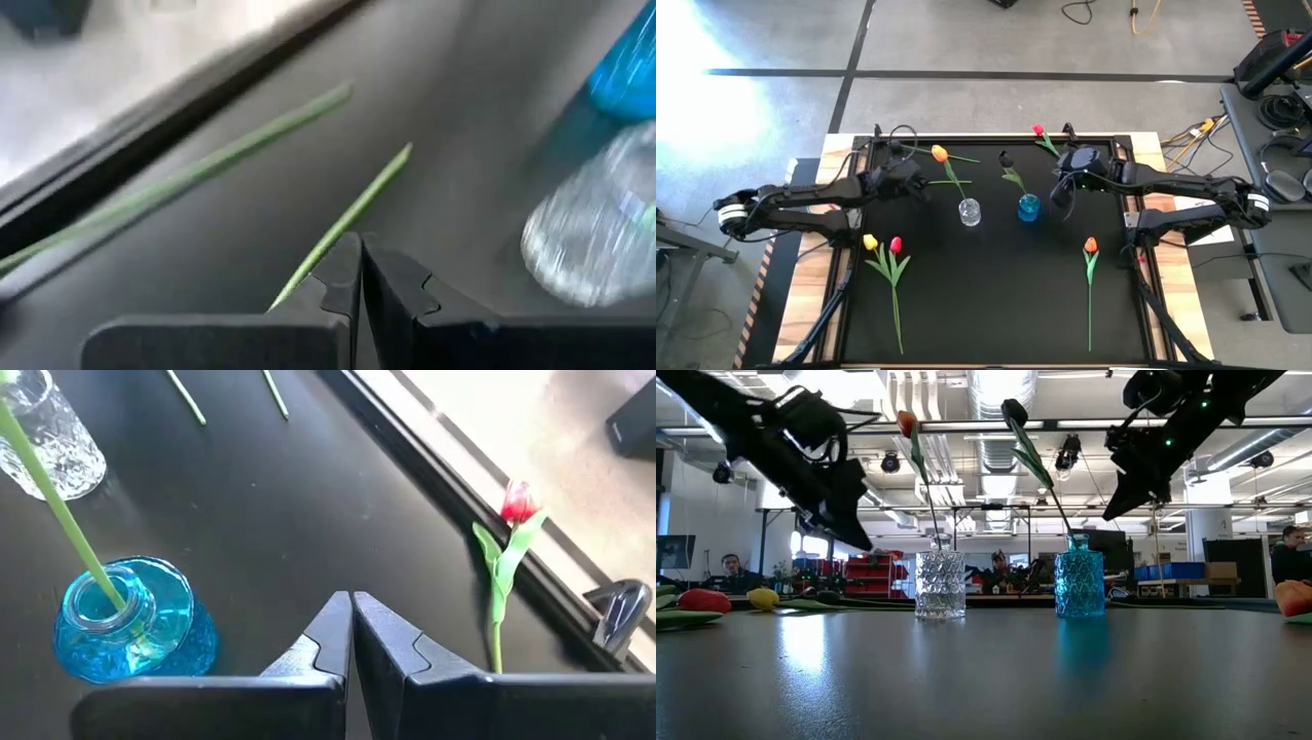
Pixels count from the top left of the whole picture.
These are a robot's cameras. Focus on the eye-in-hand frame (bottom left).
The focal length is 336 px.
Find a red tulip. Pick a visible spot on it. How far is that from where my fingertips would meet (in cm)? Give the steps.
Where the fingertips would meet: pixel (359, 608), depth ≈ 10.9 cm
Red tulip: pixel (517, 501), depth ≈ 28.4 cm
Ahead = object depth − fingertip depth = 28.4 − 10.9 = 17.5 cm
Right of the fingertips ≈ 15.4 cm
Down from the fingertips ≈ -6.2 cm
Distance = √(ahead² + right² + down²) = √(17.5² + 15.4² + (-6.2)²) = 24.1 cm
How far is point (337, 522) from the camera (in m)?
0.30
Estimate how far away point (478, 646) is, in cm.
26.1
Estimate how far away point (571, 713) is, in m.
0.04
